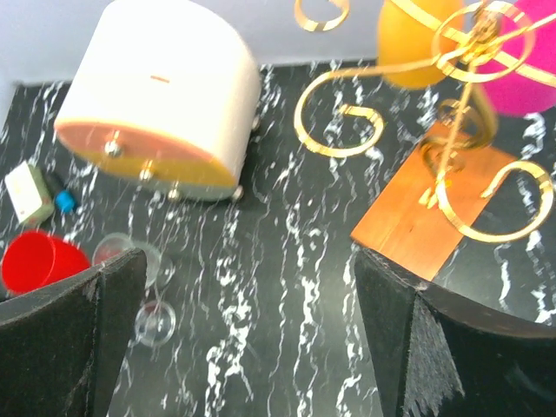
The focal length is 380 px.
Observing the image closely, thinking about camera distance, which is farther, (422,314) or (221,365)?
(221,365)

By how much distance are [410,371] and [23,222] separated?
75.8 cm

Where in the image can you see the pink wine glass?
(552,62)

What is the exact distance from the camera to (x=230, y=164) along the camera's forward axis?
473 mm

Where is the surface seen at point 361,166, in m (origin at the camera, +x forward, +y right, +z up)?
(0.578, 0.127, 0.064)

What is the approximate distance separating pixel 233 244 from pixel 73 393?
499 mm

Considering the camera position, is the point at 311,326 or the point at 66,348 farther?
the point at 311,326

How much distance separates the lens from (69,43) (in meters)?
0.704

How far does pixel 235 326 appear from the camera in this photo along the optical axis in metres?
0.549

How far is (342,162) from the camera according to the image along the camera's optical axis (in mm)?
588

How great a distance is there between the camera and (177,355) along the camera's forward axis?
55.5cm

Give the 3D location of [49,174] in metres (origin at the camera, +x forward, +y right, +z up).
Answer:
(0.722, -0.448, 0.067)

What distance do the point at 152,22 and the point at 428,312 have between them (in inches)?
18.08

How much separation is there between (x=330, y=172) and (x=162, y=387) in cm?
41.0

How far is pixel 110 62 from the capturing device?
0.422 metres

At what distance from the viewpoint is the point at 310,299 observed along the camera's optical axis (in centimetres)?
53.5

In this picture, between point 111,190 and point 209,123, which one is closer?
point 209,123

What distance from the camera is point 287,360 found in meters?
0.517
